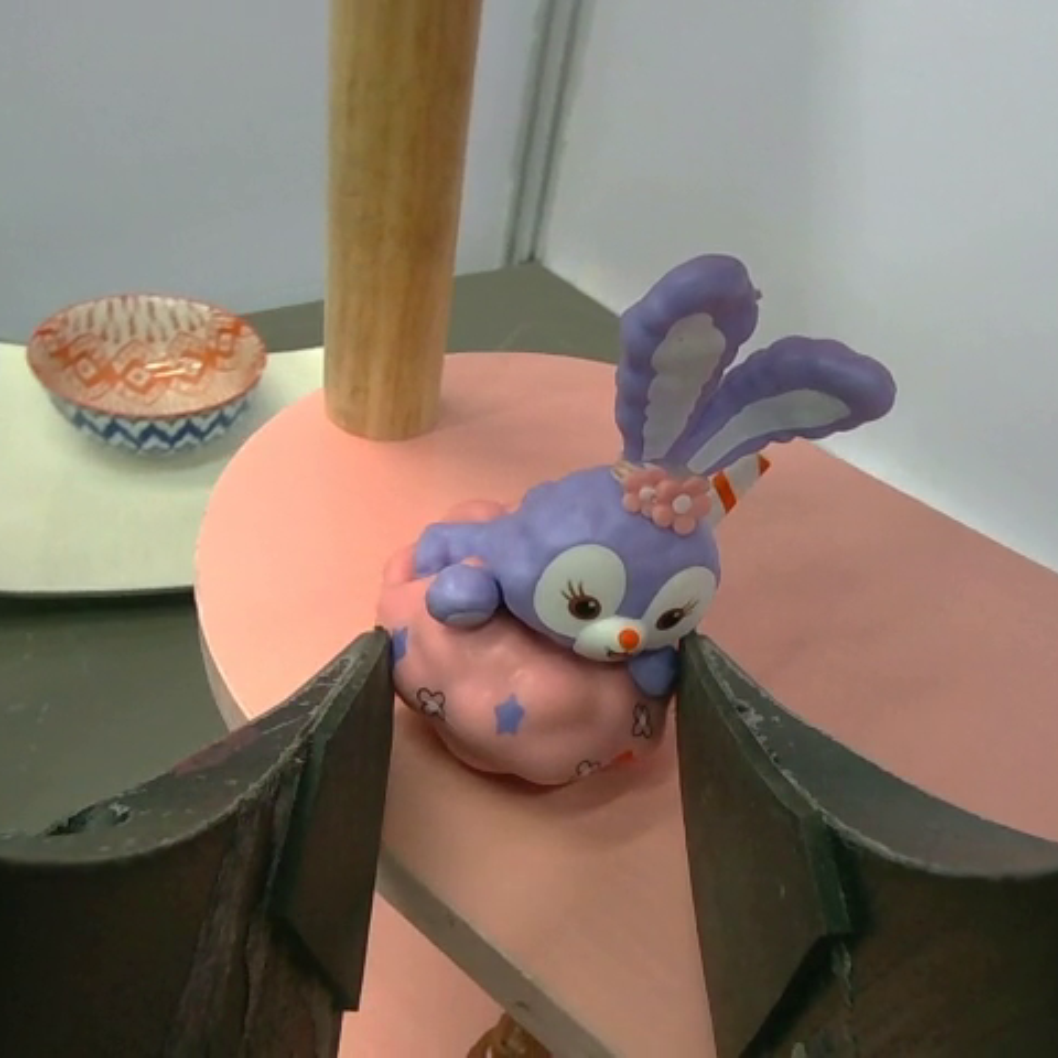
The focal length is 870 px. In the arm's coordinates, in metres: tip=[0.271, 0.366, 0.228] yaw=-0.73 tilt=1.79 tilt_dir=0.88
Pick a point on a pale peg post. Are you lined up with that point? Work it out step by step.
Pale peg post: pixel (402, 54)
Spot straight below the gripper: (540, 653)
Error right in the image ≈ -0.042 m
Error up in the image ≈ 0.078 m
Image right, in the arm's axes = (cos(yaw), sin(yaw)) = (cos(-0.73), sin(-0.73)) = (0.745, -0.667)
Image up, in the arm's axes = (-sin(yaw), cos(yaw)) = (0.667, 0.745)
Move = error right · image right + error up · image up = -0.042 · (0.745, -0.667) + 0.078 · (0.667, 0.745) = (0.021, 0.086) m
Goal = tip + move = (0.271, 0.366) + (0.021, 0.086) = (0.292, 0.452) m
Distance to move = √(0.021² + 0.086²) = 0.089 m
Lined up (within 0.02 m)? 0.089 ≥ 0.02, so no
